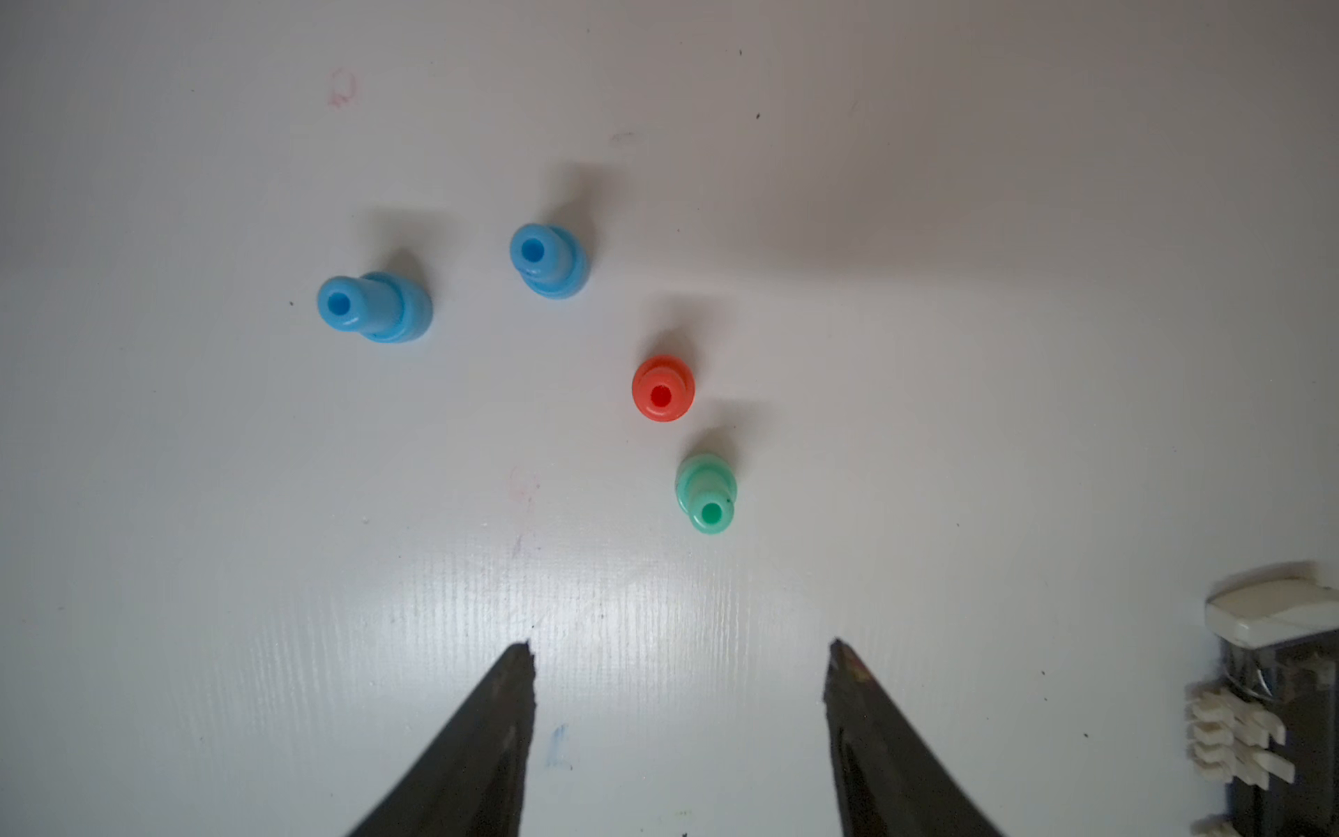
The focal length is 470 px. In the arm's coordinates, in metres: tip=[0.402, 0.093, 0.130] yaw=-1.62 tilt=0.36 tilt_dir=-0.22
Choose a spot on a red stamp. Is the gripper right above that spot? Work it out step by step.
Red stamp: at (664, 390)
Going straight down, the gripper lands at: (666, 499)
Offset right in the picture ≈ -0.002 m
Offset up in the picture ≈ 0.049 m
Picture right, in the arm's axes = (cos(yaw), sin(yaw)) = (cos(-1.62), sin(-1.62)) = (-0.049, -0.999)
Picture up, in the arm's axes = (-sin(yaw), cos(yaw)) = (0.999, -0.049)
Move = offset right × picture right + offset up × picture up = -0.002 × (-0.049, -0.999) + 0.049 × (0.999, -0.049) = (0.049, 0.000) m
Goal = tip + move = (0.402, 0.093) + (0.049, 0.000) = (0.451, 0.093) m
Length of the move = √(0.049² + 0.000²) = 0.049 m
Lined up (within 0.02 m)? 0.049 ≥ 0.02, so no
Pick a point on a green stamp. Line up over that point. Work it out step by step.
Green stamp: at (706, 498)
Going straight down, the gripper lands at: (666, 499)
Offset right in the picture ≈ 0.013 m
Offset up in the picture ≈ 0.012 m
Picture right, in the arm's axes = (cos(yaw), sin(yaw)) = (cos(-1.62), sin(-1.62)) = (-0.049, -0.999)
Picture up, in the arm's axes = (-sin(yaw), cos(yaw)) = (0.999, -0.049)
Move = offset right × picture right + offset up × picture up = 0.013 × (-0.049, -0.999) + 0.012 × (0.999, -0.049) = (0.011, -0.014) m
Goal = tip + move = (0.402, 0.093) + (0.011, -0.014) = (0.413, 0.079) m
Length of the move = √(0.011² + (-0.014)²) = 0.018 m
Lined up before moving (within 0.02 m)? 0.018 < 0.02, so yes
